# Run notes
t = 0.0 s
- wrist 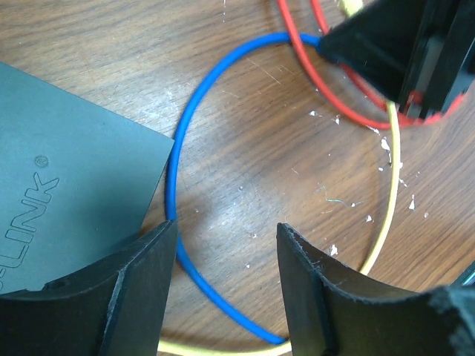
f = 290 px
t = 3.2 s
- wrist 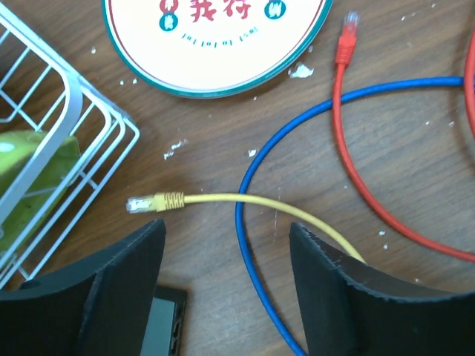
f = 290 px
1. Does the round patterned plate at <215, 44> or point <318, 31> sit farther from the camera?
the round patterned plate at <215, 44>
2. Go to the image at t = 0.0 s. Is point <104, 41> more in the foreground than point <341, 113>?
yes
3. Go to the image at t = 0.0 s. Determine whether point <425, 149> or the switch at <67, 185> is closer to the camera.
the switch at <67, 185>
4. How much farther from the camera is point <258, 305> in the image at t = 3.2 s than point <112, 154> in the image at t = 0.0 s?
9.2 centimetres
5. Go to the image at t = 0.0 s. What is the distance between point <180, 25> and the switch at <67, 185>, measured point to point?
12.1 centimetres
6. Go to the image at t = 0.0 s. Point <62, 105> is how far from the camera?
13.7 centimetres
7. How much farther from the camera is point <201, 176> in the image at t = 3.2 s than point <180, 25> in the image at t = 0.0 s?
6.8 centimetres
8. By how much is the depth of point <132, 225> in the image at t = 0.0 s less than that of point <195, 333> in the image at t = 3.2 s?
9.7 centimetres
